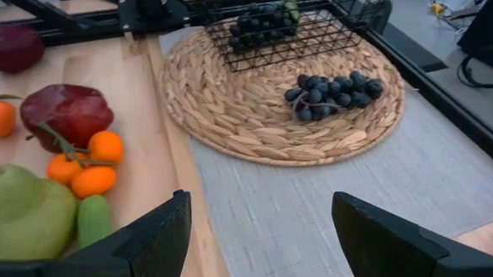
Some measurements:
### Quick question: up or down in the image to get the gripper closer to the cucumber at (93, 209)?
Down

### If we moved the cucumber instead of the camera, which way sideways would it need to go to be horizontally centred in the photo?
Right

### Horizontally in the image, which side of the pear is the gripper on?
Right

